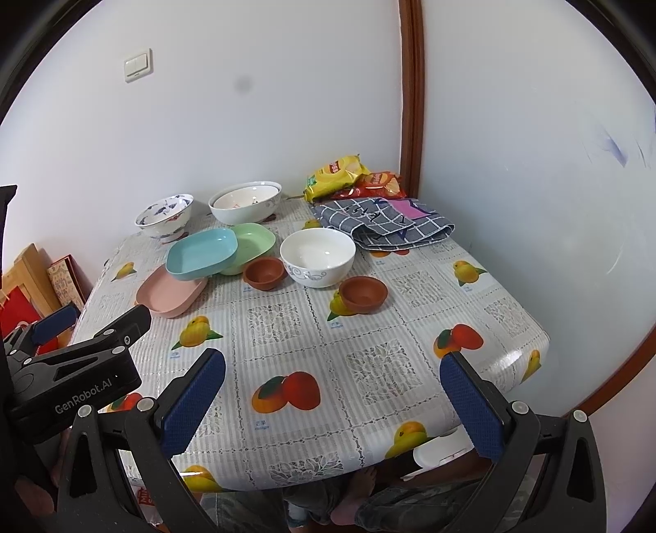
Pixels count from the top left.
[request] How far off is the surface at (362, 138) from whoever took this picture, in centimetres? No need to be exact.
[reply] Around 71 centimetres
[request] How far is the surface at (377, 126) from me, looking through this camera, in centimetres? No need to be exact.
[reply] Around 70 centimetres
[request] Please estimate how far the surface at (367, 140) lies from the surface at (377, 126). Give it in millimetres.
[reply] Around 60 millimetres
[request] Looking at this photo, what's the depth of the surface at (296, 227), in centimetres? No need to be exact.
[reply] Around 57 centimetres
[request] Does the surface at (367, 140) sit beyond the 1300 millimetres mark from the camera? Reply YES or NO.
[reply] NO
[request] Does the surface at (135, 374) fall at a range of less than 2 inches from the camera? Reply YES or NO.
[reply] NO
